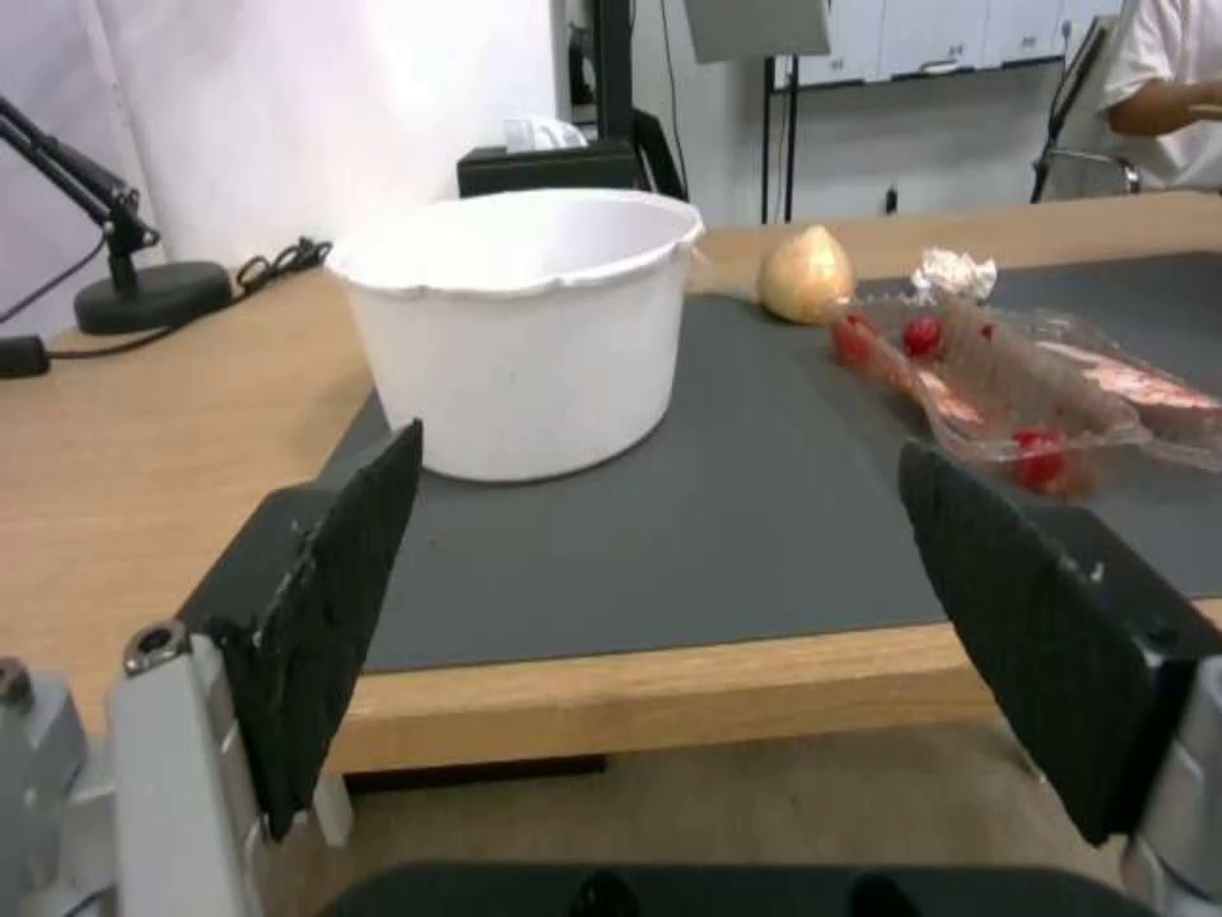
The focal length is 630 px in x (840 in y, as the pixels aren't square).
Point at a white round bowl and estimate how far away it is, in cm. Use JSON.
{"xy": [519, 313], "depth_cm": 29.5}
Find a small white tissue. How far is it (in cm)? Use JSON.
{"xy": [978, 278], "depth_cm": 51.9}
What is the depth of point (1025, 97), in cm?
293.2
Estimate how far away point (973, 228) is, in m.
0.715
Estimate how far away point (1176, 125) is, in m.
1.570
